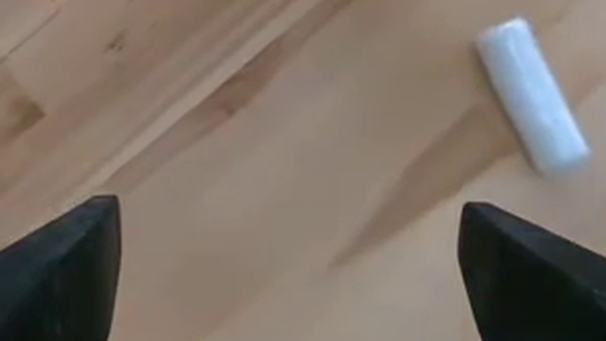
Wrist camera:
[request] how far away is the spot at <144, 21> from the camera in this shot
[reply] 32.5cm
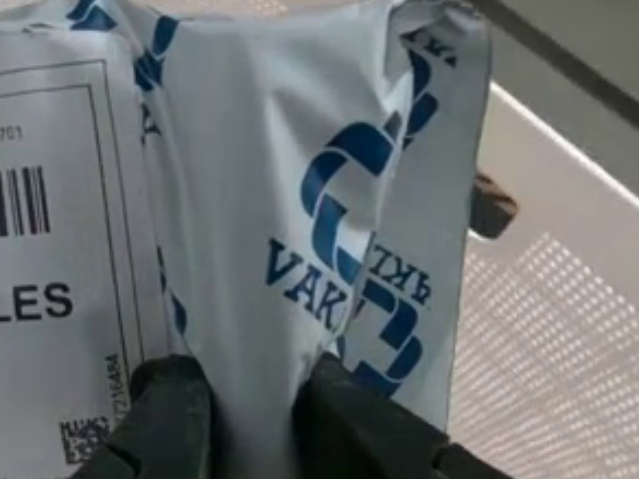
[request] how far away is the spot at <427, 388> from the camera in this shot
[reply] 12.2cm
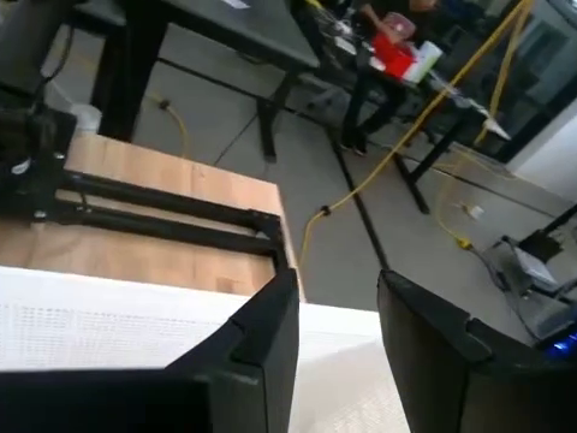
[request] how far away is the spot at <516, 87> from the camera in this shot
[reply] 417.8cm
